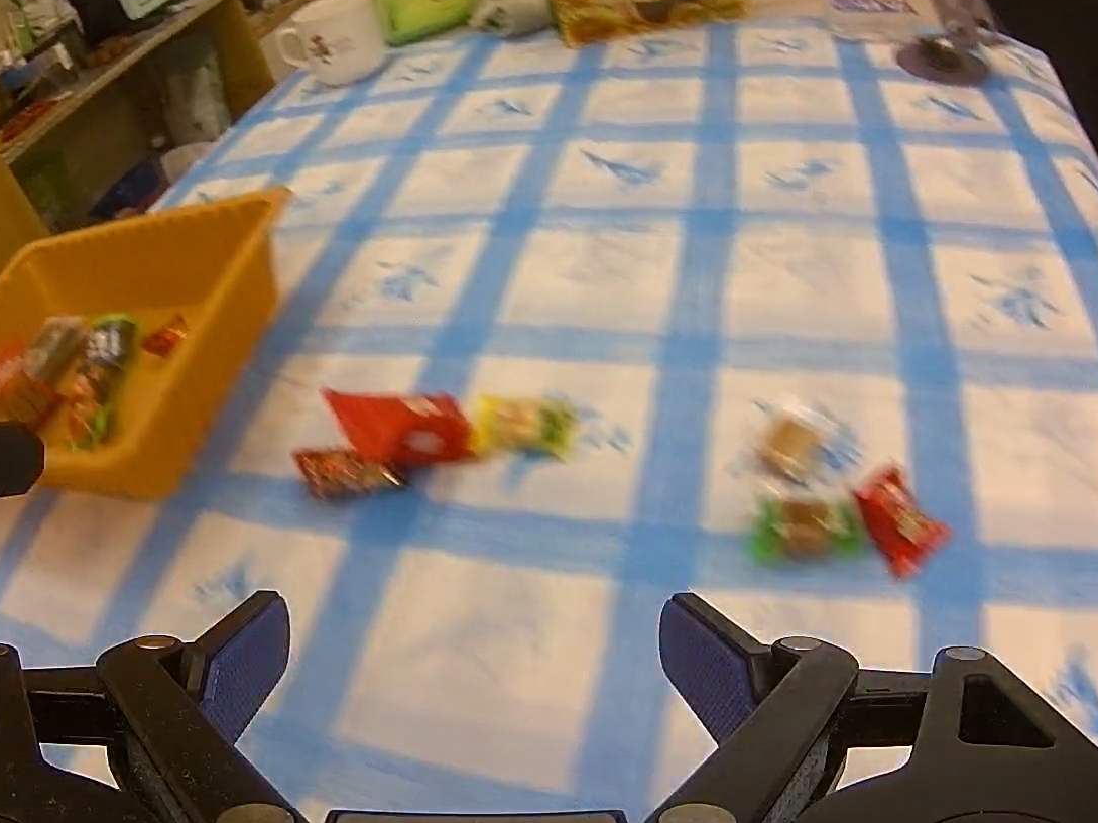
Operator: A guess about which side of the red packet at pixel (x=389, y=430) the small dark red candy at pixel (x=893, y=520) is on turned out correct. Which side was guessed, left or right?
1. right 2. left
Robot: 1
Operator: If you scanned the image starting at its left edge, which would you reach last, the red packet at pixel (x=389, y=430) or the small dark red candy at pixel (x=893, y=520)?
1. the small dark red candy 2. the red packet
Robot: 1
